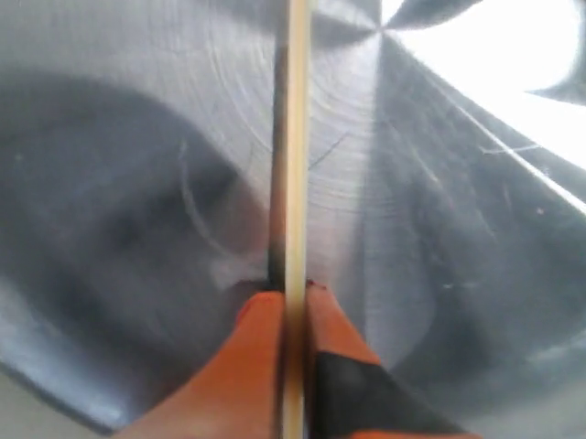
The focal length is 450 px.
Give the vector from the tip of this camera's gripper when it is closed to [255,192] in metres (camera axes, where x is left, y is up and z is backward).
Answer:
(0.012, 0.034, -0.004)

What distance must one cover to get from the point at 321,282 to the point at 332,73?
0.060 m

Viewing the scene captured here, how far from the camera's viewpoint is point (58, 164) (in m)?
0.117

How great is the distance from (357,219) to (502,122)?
0.048 metres

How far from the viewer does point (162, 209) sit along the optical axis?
0.122 metres

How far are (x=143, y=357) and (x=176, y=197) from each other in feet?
0.160

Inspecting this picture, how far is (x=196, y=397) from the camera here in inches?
2.68

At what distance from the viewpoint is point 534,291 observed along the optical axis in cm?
13.9

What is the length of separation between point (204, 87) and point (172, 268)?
50 millimetres

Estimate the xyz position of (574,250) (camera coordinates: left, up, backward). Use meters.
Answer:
(-0.085, -0.015, -0.137)

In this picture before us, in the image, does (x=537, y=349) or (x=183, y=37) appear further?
(x=537, y=349)

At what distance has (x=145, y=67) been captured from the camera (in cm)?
11.4

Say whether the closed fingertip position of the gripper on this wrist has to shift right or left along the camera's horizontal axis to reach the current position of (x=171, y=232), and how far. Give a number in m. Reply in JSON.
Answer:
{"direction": "left", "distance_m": 0.035}

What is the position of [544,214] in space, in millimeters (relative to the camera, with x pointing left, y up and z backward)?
(-74, -4, -134)

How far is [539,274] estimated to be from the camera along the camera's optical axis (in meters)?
0.138

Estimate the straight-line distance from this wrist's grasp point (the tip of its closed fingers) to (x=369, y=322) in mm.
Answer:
30

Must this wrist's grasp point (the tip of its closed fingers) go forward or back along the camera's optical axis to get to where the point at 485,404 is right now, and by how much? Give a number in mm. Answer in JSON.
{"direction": "forward", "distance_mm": 25}

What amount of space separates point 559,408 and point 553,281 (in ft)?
0.136

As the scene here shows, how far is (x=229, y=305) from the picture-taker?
0.130 metres

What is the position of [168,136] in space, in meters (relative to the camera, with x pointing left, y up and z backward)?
(0.032, 0.017, -0.118)

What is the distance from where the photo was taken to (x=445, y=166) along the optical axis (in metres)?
0.129

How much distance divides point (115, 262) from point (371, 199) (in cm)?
7.3

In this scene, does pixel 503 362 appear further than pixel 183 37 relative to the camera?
Yes

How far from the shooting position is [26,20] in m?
0.107
